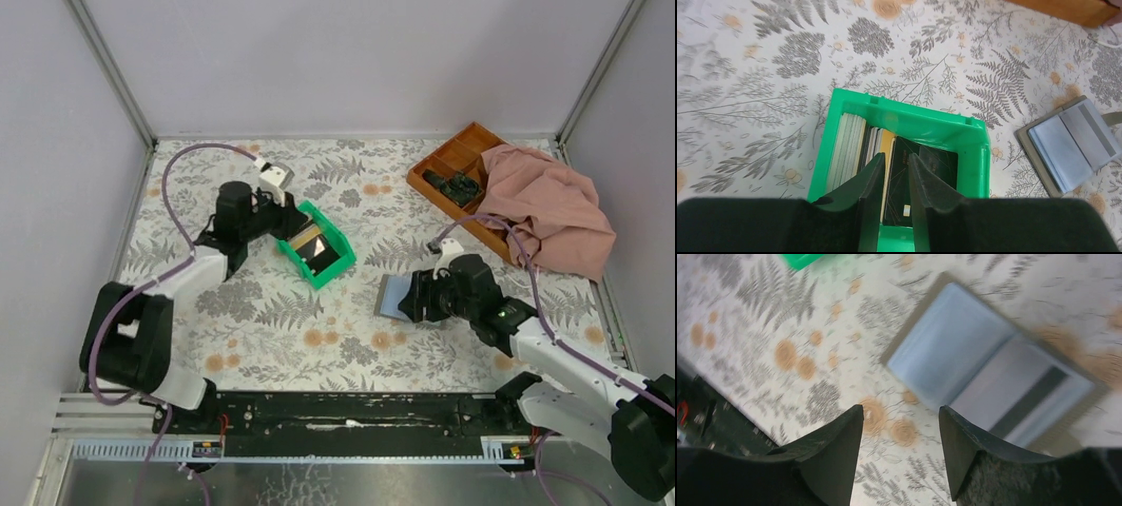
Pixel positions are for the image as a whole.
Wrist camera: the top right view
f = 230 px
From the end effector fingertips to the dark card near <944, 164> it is 123 millimetres.
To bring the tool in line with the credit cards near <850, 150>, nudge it left.
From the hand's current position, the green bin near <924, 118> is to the right.
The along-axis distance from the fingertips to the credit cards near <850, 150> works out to 33 millimetres.
